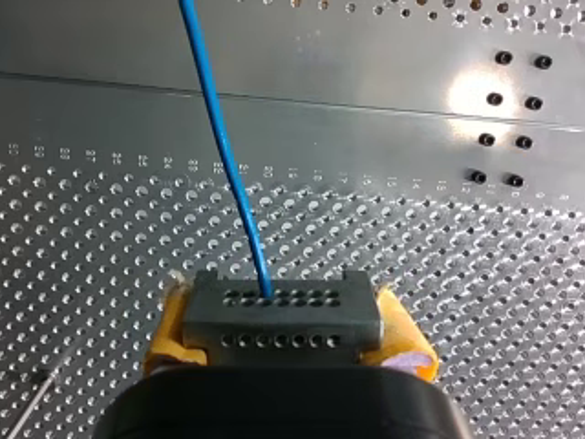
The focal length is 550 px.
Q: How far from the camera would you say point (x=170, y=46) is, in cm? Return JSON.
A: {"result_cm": 40.9}
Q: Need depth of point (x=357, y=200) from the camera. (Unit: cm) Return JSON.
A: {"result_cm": 44.9}
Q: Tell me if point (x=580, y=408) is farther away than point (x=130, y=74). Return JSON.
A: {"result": true}
